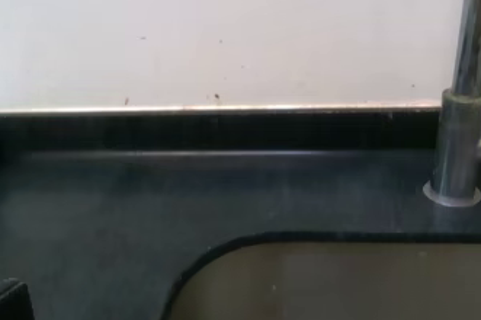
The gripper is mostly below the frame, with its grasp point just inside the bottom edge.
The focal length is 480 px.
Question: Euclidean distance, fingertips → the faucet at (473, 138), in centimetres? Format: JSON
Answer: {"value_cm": 35.3}

